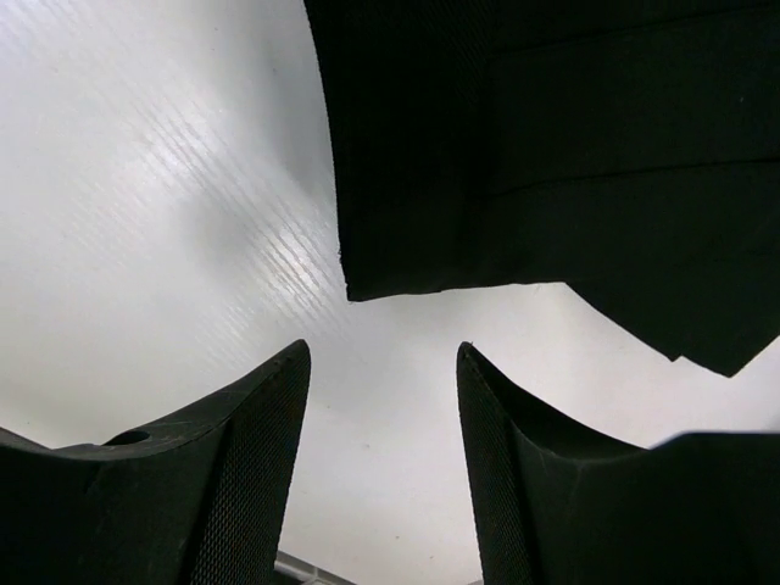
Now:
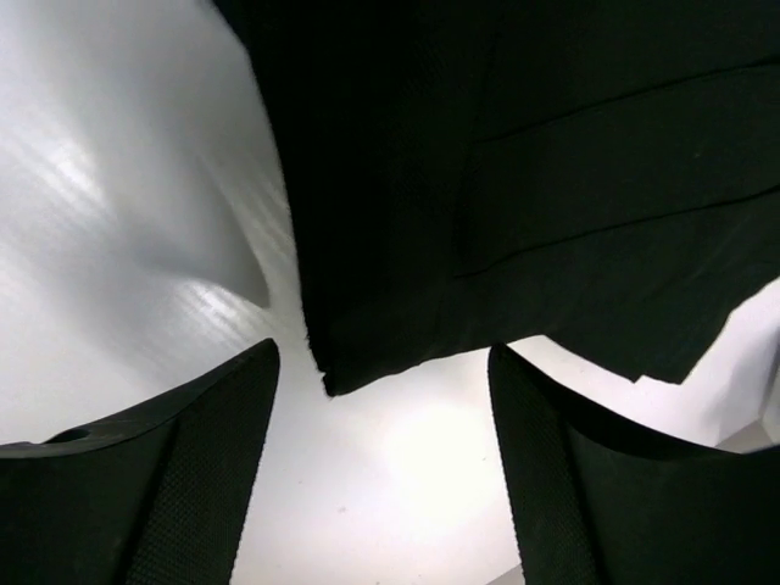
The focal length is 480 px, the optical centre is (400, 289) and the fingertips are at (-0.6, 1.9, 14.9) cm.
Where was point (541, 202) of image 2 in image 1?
[564, 127]
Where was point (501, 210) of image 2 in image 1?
[522, 130]
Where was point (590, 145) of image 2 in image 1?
[616, 71]
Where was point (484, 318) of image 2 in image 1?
[505, 251]
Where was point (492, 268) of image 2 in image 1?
[514, 191]
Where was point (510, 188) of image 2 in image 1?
[531, 108]
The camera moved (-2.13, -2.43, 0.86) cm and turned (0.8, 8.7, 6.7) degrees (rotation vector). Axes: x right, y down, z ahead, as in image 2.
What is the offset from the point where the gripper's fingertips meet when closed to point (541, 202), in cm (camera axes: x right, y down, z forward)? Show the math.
Match in image 1: (564, 127)
Lens distortion: small
With the camera's turn undone = (564, 127) rotated by (-0.8, -8.7, -6.7) degrees = (467, 127)
Parallax in y = 127 - 202 = -75 px
Pixels from centre = 127 - 289 = -162 px
Depth = (focal length · move down - pixels from centre · move ahead) / parallax = (480 · (-2.43) - (-162) · 0.86) / (-75) = (-1166.4 - (-139.32)) / (-75) = -1027.08 / (-75) = 13.7 cm
Right of the camera = (x - centre x) · depth / focal length = (541 - 400) · 13.7 / 480 = 4.0 cm
Down from the camera = (y - centre y) · depth / focal length = (202 - 289) · 13.7 / 480 = -2.5 cm
From the fingertips = (right, down, depth) - fingertips = (4.0, -2.5, 13.7) - (-0.6, 1.9, 14.9) = (4.6, -4.4, -1.2) cm
Between the fingers? no
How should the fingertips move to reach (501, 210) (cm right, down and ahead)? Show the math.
Match in image 1: (522, 130)
Lens distortion: small
With the camera's turn undone = (522, 130) rotated by (-0.8, -8.7, -6.7) degrees = (428, 132)
Parallax in y = 132 - 210 = -78 px
Pixels from centre = 132 - 289 = -157 px
Depth = (focal length · move down - pixels from centre · move ahead) / parallax = (480 · (-2.43) - (-157) · 0.86) / (-78) = (-1166.4 - (-135.02)) / (-78) = -1031.38 / (-78) = 13.2 cm
Right of the camera = (x - centre x) · depth / focal length = (501 - 400) · 13.2 / 480 = 2.8 cm
Down from the camera = (y - centre y) · depth / focal length = (210 - 289) · 13.2 / 480 = -2.2 cm
From the fingertips = (right, down, depth) - fingertips = (2.8, -2.2, 13.2) - (-0.6, 1.9, 14.9) = (3.4, -4.1, -1.7) cm
Between the fingers? no
